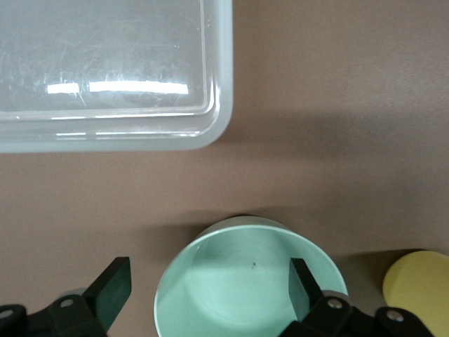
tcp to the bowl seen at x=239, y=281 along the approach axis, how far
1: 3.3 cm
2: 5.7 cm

1

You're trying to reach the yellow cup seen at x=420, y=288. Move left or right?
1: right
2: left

1

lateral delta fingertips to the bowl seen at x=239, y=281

2.0 cm right

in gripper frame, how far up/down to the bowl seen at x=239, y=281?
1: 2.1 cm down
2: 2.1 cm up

1

